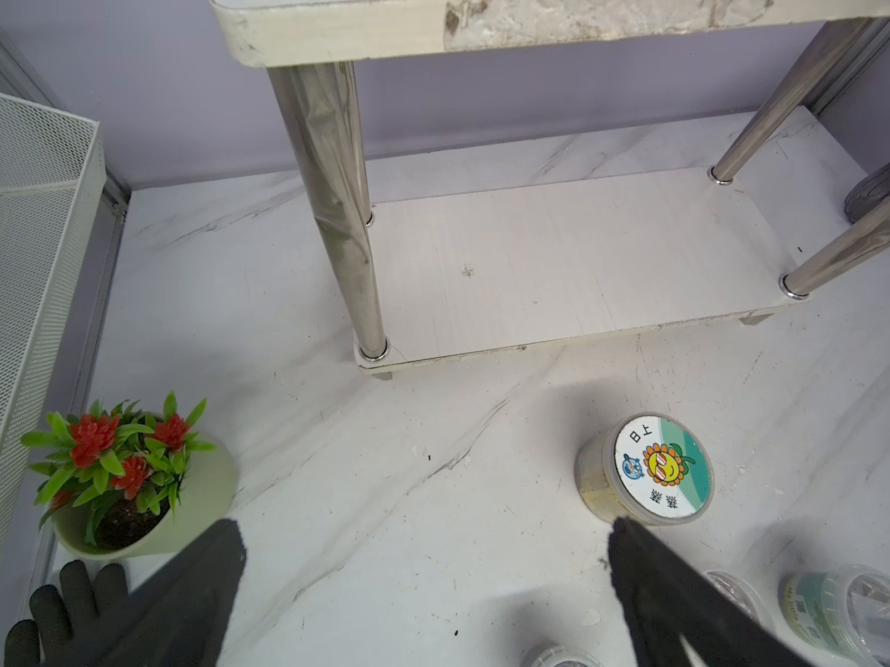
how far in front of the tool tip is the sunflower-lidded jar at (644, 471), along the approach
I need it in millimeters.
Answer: 160 mm
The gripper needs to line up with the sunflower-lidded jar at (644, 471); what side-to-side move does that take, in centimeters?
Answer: Right: 17.5 cm
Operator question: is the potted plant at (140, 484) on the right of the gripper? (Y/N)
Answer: N
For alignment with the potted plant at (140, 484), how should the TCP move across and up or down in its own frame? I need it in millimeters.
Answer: Left: 207 mm, down: 127 mm
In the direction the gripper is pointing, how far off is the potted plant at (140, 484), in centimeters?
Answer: 13.0 cm
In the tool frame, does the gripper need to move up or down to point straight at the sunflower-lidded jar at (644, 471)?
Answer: Down
